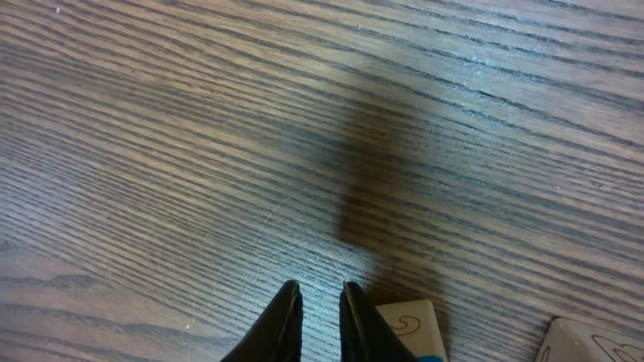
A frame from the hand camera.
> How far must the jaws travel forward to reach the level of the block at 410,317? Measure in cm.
0.6 centimetres
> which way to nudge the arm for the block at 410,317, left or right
right
